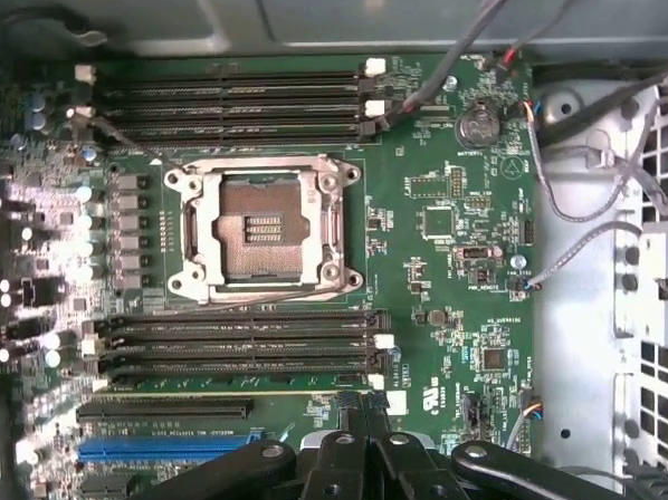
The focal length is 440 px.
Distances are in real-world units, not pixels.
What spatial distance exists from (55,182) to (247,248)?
0.11 metres

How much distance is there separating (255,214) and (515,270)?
141 millimetres

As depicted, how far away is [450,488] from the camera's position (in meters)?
0.08

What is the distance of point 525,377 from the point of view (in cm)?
23.4

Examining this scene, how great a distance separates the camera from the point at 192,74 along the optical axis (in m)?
0.23

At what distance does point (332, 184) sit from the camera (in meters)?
0.23

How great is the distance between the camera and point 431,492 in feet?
0.26

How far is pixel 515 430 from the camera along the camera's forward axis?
0.23 metres

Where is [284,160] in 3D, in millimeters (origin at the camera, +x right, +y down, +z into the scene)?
(-26, -47, 232)

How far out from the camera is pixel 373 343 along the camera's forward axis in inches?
8.83

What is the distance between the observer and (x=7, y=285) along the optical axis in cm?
22.5

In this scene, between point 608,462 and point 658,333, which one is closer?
point 658,333

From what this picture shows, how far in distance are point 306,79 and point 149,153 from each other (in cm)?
9.1

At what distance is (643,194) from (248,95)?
0.724 ft

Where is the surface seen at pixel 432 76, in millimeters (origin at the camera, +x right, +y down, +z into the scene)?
(41, -72, 182)

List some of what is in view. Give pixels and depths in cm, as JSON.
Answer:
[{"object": "board", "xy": [451, 212], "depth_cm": 23.4}, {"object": "empty socket", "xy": [261, 229], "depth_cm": 23.3}]

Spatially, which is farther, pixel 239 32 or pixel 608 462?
pixel 608 462
